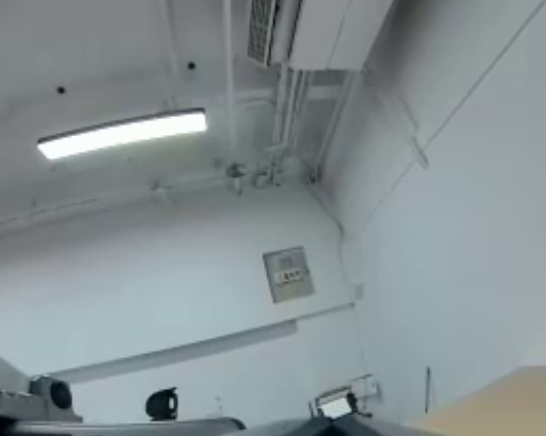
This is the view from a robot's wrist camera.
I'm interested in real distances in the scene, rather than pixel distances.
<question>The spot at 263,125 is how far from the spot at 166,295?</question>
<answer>The direct distance between the spot at 166,295 and the spot at 263,125 works out to 2.04 metres.</answer>
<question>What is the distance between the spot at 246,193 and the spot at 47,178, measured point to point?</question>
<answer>Measured point to point, the spot at 246,193 and the spot at 47,178 are 2.23 metres apart.</answer>
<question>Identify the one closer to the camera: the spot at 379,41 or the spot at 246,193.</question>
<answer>In the comparison between the spot at 379,41 and the spot at 246,193, the closer to the camera is the spot at 379,41.</answer>
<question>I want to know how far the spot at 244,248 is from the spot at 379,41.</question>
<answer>The 3D distance between the spot at 244,248 and the spot at 379,41 comes to 2.46 metres.</answer>
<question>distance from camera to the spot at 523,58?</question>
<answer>From where the picture was taken, the spot at 523,58 is about 1.02 metres away.</answer>
